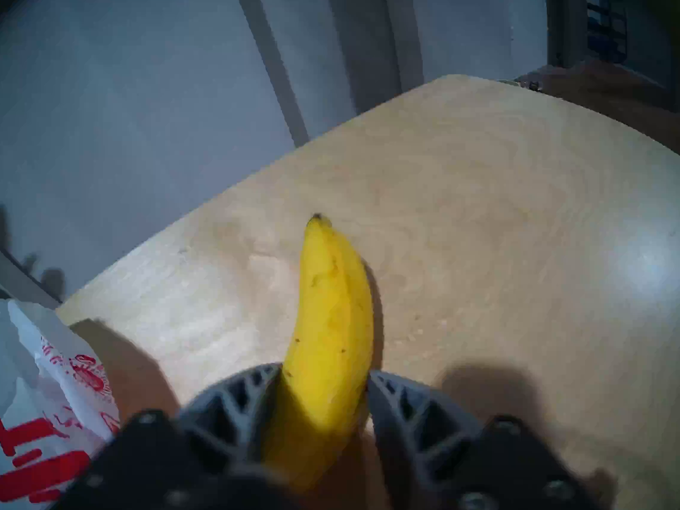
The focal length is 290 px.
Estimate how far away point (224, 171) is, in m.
1.136
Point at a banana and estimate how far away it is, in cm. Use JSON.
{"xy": [322, 380], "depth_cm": 9.9}
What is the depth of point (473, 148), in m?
0.215
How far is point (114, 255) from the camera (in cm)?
123.4
